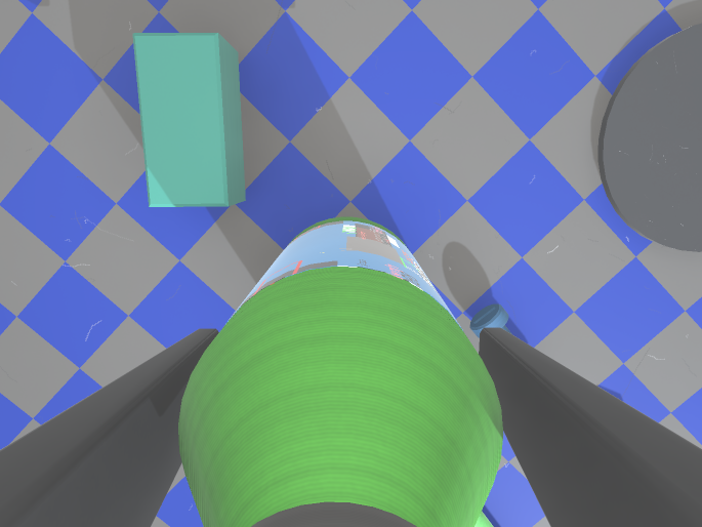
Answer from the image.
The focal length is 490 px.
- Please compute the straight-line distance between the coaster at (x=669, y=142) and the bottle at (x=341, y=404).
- About 181 mm, straight-line.
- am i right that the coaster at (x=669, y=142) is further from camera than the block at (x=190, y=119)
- Yes.
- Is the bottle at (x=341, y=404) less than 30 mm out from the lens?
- No.
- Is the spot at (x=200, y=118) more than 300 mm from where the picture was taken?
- No.
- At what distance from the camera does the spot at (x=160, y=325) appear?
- Estimated at 202 mm.
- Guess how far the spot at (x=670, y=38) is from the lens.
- Approximately 176 mm.
